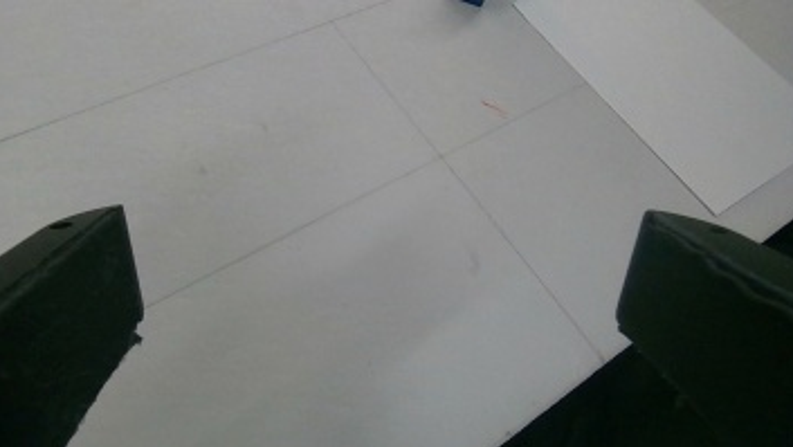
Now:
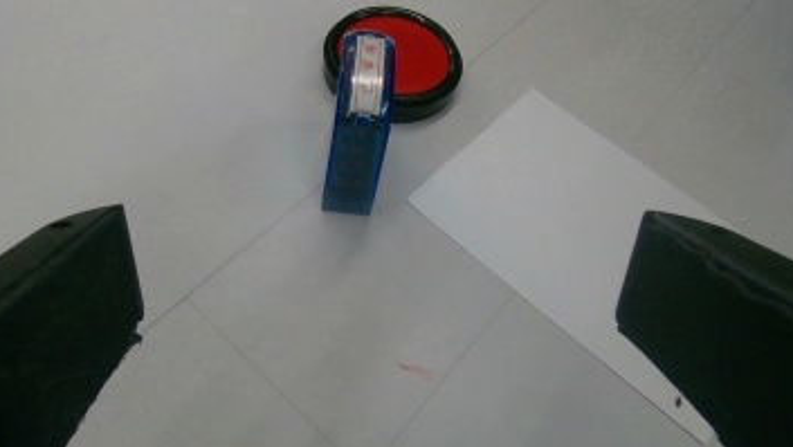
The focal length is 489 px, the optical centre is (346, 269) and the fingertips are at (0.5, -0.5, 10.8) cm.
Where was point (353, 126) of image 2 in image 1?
out of view
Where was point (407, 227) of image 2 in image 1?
[509, 21]
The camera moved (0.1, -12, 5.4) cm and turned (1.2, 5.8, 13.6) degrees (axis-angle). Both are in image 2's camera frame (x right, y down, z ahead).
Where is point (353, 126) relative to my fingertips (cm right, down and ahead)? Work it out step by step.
Match in image 1: out of view, so can't triangulate
Depth ≈ 16.6 cm
Right of the camera = (x - centre x) · depth / focal length = (353 - 346) · 16.6 / 489 = 0.2 cm
Down from the camera = (y - centre y) · depth / focal length = (126 - 269) · 16.6 / 489 = -4.9 cm
From the fingertips = (right, down, depth) - fingertips = (0.2, -4.9, 16.6) - (0.5, -0.5, 10.8) = (-0.3, -4.4, 5.8) cm
Would the fingertips close on that exact spot? no
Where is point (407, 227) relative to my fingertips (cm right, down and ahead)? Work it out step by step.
Match in image 1: (509, 21)
Lens distortion: small
Without the rotation = (509, 21) rotated by (-1.2, -5.8, -13.6) degrees = (396, 14)
Parallax in y = 14 - 227 = -213 px
Pixels from centre = 14 - 269 = -255 px
Depth = (focal length · move down - pixels from centre · move ahead) / parallax = (489 · (-12) - (-255) · 5.4) / (-213) = (-5868 - (-1377)) / (-213) = -4491 / (-213) = 21.1 cm
Right of the camera = (x - centre x) · depth / focal length = (407 - 346) · 21.1 / 489 = 2.6 cm
Down from the camera = (y - centre y) · depth / focal length = (227 - 269) · 21.1 / 489 = -1.8 cm
From the fingertips = (right, down, depth) - fingertips = (2.6, -1.8, 21.1) - (0.5, -0.5, 10.8) = (2.1, -1.3, 10.3) cm
Would the fingertips close on that exact spot? no
